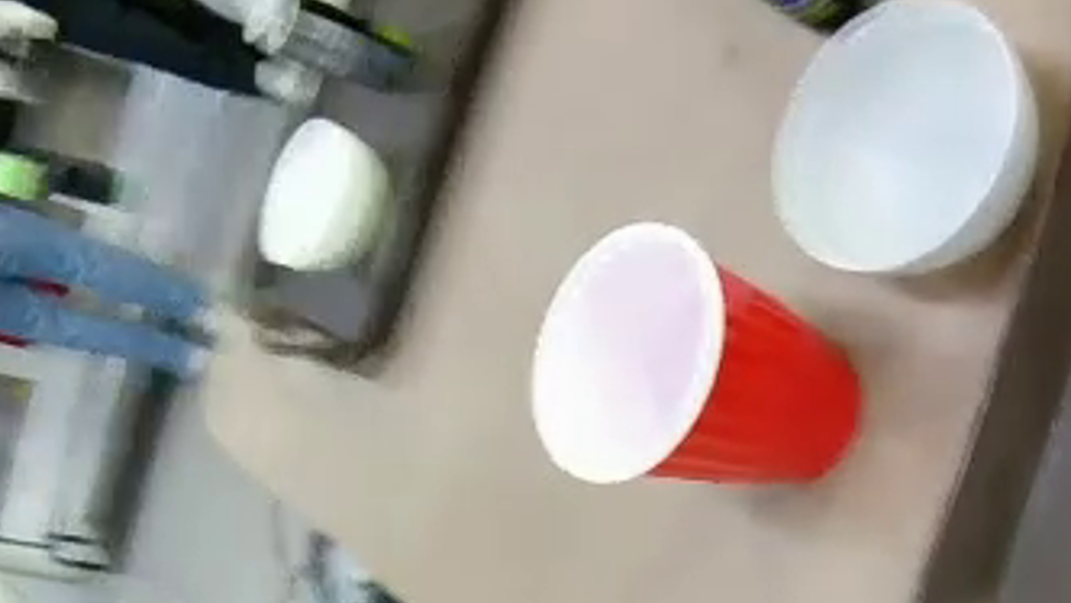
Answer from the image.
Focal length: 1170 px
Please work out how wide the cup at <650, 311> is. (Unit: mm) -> 88
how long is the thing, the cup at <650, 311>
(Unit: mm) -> 124
